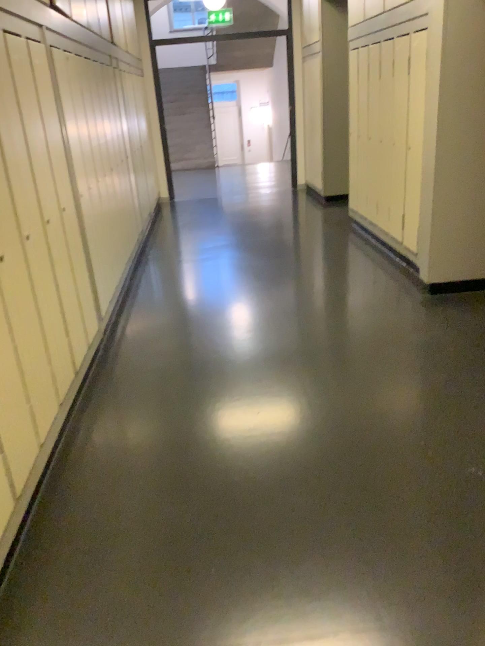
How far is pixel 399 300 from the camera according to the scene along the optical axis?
3889 millimetres

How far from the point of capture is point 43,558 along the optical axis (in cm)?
190

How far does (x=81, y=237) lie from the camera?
313 cm

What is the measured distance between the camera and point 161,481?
87.9 inches

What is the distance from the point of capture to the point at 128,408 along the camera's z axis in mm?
2787

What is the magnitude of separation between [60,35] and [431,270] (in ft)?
9.20

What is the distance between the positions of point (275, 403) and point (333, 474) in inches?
23.9

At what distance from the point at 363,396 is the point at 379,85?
3.16 metres

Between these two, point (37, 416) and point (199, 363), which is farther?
point (199, 363)

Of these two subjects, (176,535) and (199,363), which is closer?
(176,535)

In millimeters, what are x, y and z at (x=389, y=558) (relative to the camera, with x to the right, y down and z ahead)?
(488, 800, 1780)

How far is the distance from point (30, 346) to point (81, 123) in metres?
1.86

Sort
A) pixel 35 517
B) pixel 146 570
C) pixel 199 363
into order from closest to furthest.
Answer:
pixel 146 570 < pixel 35 517 < pixel 199 363

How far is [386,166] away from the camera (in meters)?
4.68

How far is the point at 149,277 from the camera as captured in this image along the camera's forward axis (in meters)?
4.78

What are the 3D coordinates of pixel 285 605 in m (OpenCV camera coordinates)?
(0.13, 0.89, 1.65)

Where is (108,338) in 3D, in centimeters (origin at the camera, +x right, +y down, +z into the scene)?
(-89, 15, 361)

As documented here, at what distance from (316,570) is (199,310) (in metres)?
2.48

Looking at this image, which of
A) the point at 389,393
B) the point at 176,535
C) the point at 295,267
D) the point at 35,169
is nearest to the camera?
the point at 176,535

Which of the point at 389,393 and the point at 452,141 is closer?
the point at 389,393

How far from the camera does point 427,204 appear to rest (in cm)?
370

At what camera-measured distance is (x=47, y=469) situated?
2.30 metres

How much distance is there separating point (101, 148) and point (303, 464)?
9.44 ft
